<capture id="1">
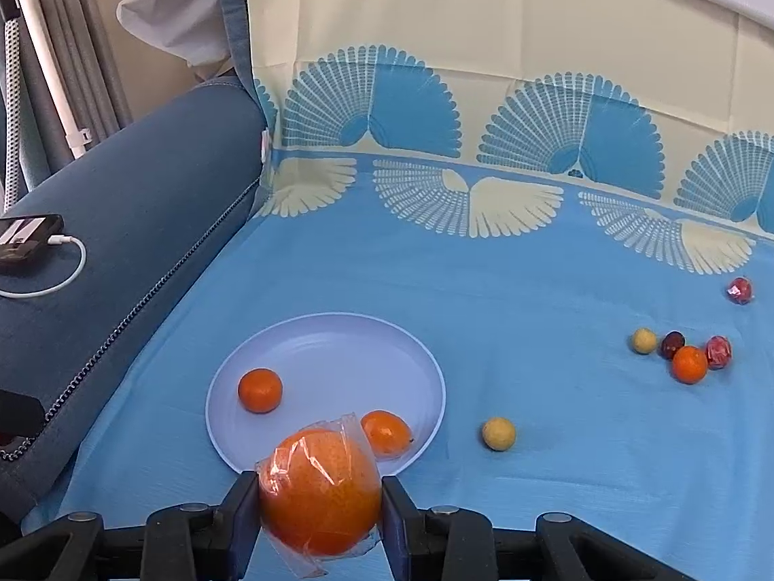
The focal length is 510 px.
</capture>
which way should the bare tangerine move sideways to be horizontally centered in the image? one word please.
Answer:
right
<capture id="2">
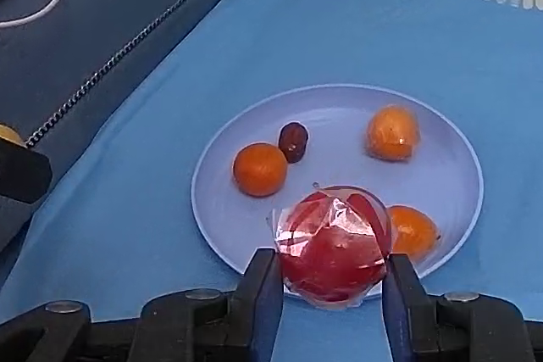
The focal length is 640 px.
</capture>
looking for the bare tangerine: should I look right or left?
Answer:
right
